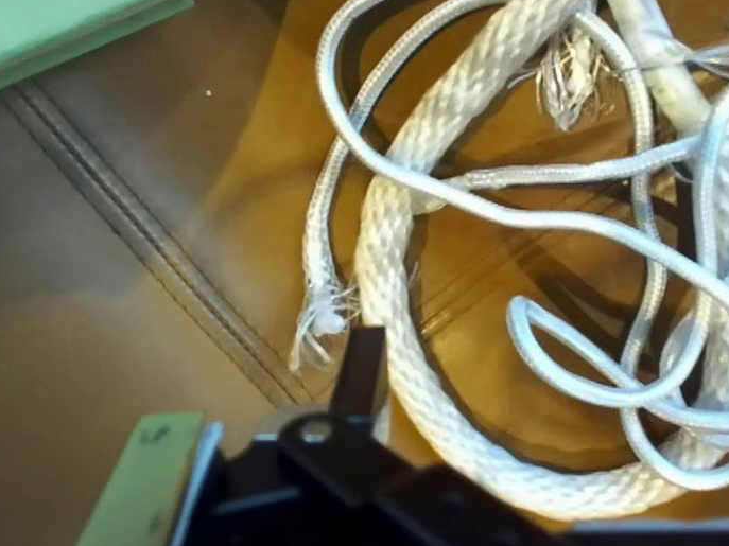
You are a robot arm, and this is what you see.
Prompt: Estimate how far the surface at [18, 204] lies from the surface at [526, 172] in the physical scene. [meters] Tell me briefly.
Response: distance from the surface at [526, 172] to the surface at [18, 204] is roughly 0.171 meters

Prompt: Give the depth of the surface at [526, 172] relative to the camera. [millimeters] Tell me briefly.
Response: Measured from the camera, the surface at [526, 172] is 263 millimeters away.

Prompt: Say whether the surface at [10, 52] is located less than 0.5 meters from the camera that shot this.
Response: Yes.

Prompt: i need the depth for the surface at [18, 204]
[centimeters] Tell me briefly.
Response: The surface at [18, 204] is at a depth of 27.6 centimeters.

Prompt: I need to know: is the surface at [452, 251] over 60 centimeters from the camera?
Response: No.

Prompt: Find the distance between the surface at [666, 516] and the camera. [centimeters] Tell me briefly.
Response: Looking through the camera, the surface at [666, 516] is about 28.6 centimeters away.

